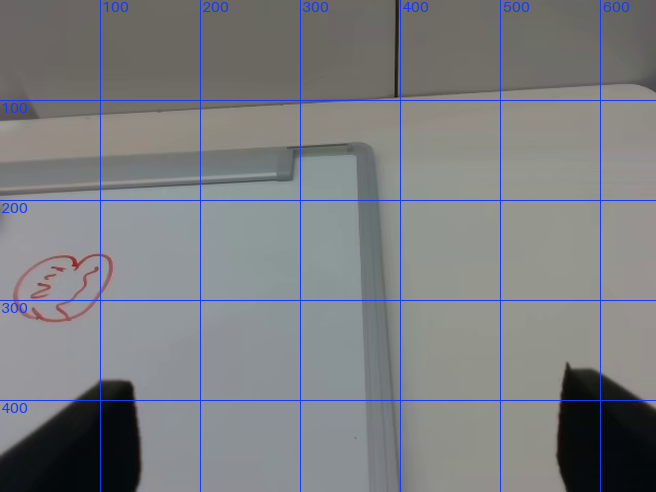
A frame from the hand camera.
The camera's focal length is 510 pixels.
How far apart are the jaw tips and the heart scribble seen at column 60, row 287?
approx. 419 mm
